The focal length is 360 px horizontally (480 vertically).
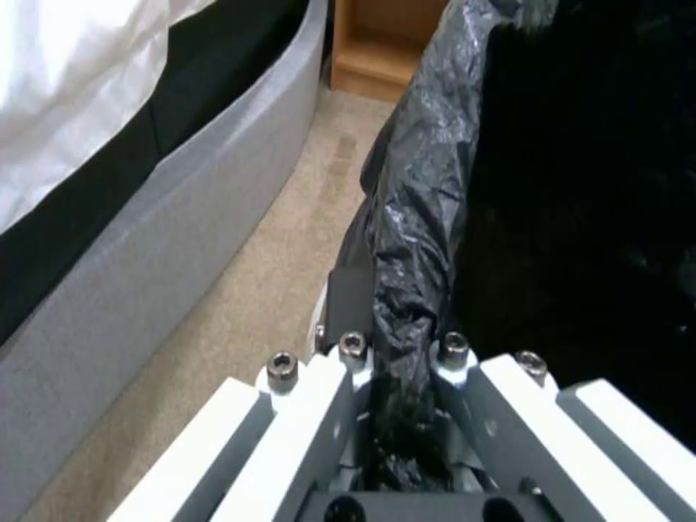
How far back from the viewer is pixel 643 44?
15.4 centimetres

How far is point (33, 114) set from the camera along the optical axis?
227 millimetres

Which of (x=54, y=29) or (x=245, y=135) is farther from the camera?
(x=245, y=135)

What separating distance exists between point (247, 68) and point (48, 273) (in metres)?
0.397

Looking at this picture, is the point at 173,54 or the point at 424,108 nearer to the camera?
the point at 424,108

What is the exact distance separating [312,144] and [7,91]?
28.25 inches

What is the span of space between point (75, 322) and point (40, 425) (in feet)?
0.286

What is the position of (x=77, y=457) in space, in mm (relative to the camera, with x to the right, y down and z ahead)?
(-331, 180, 423)

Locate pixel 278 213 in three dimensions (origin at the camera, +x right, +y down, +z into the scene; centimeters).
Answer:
(-14.5, -7.2, 73.1)

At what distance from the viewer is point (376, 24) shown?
1225 millimetres

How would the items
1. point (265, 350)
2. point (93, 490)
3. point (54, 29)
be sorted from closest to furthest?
point (54, 29) < point (93, 490) < point (265, 350)

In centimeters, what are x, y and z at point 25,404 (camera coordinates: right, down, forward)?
(-31.8, 10.6, 34.1)

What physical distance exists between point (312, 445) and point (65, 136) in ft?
0.975

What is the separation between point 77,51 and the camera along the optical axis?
0.793 feet

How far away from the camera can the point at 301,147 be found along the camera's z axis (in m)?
0.851

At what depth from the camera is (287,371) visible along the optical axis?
0.286 ft

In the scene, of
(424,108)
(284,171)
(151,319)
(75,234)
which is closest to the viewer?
(424,108)

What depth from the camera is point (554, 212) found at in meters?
0.205

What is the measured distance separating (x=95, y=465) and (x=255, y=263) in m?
0.318

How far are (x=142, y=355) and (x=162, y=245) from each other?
0.123m

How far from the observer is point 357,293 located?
0.104 metres

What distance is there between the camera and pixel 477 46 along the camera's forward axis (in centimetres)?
12.6

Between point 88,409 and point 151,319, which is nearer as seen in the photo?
point 88,409
